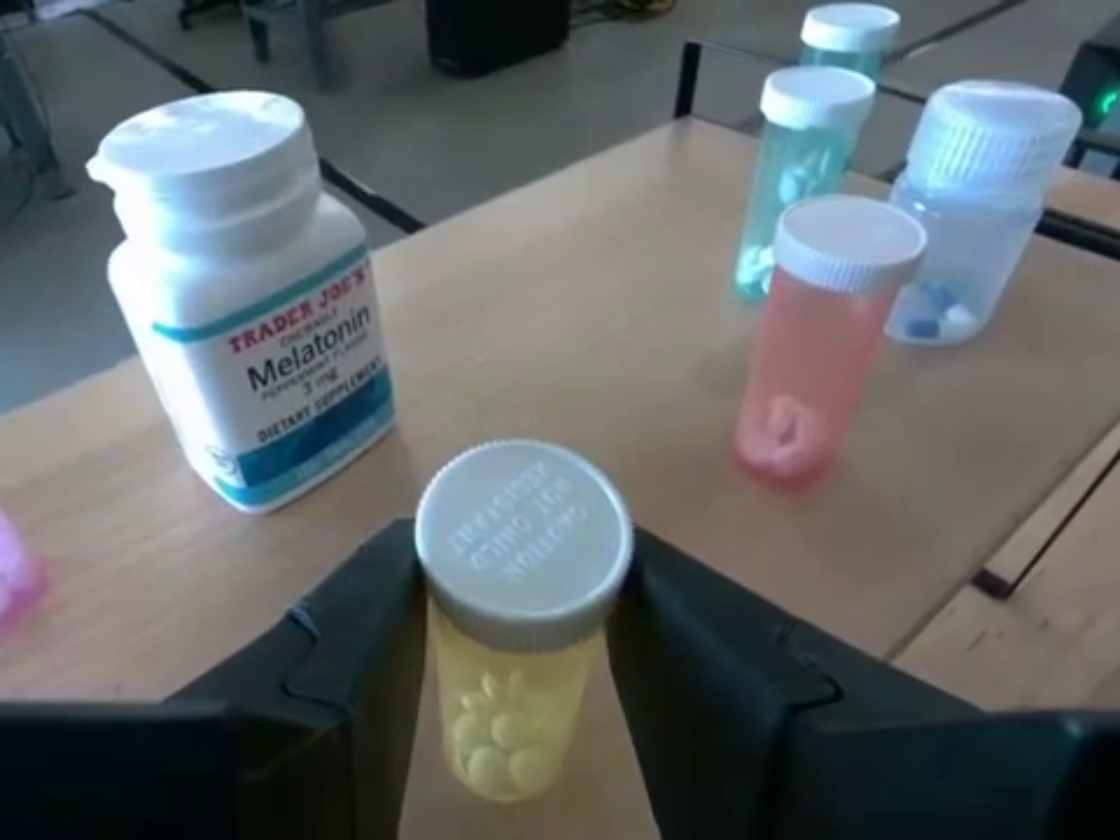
Dragging a cursor across the photo from the right edge to the left edge, which would it pass first, the large white melatonin bottle located at (x=248, y=297) or the yellow bottle located at (x=519, y=612)?
=> the yellow bottle
Which of the yellow bottle located at (x=519, y=612) or the teal bottle located at (x=799, y=171) sits with a smaller gap to the image's upper border?
=> the teal bottle
To centre the teal bottle located at (x=799, y=171), which direction would be productive to pan, right or left?
=> right
If the large white melatonin bottle located at (x=248, y=297) and the orange-pink bottle located at (x=815, y=334) swapped places, which one would move rightward in the picture, the orange-pink bottle located at (x=815, y=334) or the large white melatonin bottle located at (x=248, y=297)?
=> the large white melatonin bottle
Suppose a laser rangefinder on the camera measures both. Which reflection returns sooner, the teal bottle located at (x=799, y=171) or the yellow bottle located at (x=519, y=612)?
=> the yellow bottle
With +z pointing forward from the camera, does the large white melatonin bottle located at (x=248, y=297) have the lesser z coordinate compared with the yellow bottle located at (x=519, y=612)?
=> no
